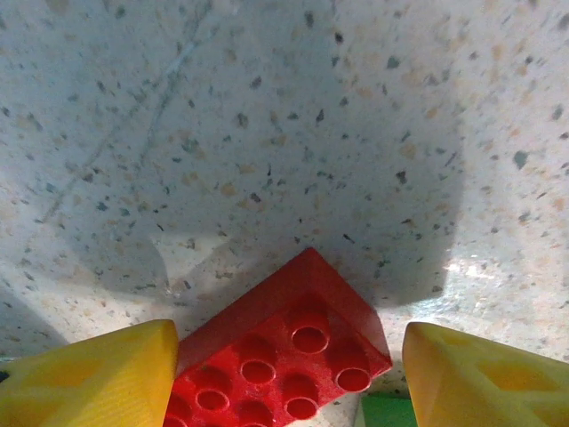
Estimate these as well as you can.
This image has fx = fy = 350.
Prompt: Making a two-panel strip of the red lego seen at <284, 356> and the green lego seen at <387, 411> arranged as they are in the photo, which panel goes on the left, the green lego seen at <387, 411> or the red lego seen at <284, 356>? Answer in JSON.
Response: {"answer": "the red lego"}

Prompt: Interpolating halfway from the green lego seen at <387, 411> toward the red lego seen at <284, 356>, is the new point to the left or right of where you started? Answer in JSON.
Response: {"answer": "left"}

